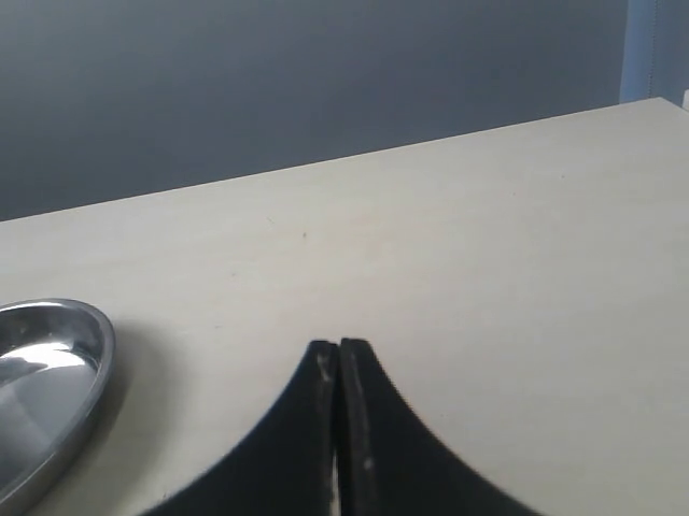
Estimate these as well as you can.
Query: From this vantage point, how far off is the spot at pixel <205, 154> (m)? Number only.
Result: 0.948
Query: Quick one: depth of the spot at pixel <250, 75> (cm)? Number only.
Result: 85.6
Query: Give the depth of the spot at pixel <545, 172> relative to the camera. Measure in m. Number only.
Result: 0.509
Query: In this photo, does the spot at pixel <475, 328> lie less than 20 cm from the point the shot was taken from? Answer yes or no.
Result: No.
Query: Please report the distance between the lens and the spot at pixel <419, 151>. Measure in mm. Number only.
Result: 610
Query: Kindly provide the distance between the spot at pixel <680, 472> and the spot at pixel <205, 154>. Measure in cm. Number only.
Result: 84.5
